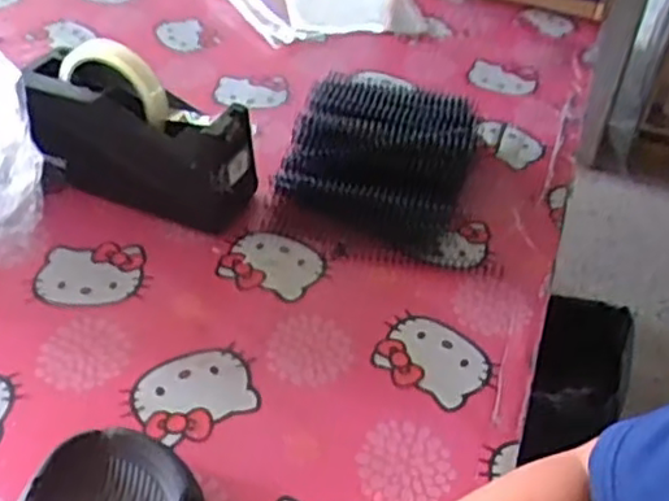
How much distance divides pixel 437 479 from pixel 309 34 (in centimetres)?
65.1

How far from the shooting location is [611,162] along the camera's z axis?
249.5 cm

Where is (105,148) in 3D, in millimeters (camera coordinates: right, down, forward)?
(-186, -83, 646)

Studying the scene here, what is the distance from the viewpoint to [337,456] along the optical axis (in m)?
0.513

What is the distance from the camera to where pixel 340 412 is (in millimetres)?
543

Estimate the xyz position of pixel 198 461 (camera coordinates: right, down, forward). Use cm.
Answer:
(-8.6, 13.3, 50.2)

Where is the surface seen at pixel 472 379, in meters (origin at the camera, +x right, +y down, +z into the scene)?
(0.099, 0.093, 0.575)

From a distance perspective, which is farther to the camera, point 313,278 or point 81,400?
point 313,278

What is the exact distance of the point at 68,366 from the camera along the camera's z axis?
0.549m

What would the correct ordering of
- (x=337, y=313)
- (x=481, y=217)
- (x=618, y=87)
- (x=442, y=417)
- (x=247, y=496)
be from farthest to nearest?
(x=618, y=87), (x=481, y=217), (x=337, y=313), (x=442, y=417), (x=247, y=496)

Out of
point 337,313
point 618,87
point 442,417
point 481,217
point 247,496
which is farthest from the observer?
point 618,87

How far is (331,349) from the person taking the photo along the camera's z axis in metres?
0.585

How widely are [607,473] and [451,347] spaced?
0.733 ft

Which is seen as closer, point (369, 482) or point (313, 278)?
point (369, 482)

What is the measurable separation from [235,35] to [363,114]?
307 mm

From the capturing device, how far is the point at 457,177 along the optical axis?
712 millimetres

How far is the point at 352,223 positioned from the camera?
681 millimetres

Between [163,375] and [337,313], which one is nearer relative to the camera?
[163,375]

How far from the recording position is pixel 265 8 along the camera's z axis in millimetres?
1008

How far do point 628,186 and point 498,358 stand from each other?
1.723m

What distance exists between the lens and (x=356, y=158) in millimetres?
708

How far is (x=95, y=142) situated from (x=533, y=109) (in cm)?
48.8

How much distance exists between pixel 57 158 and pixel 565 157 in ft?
1.595
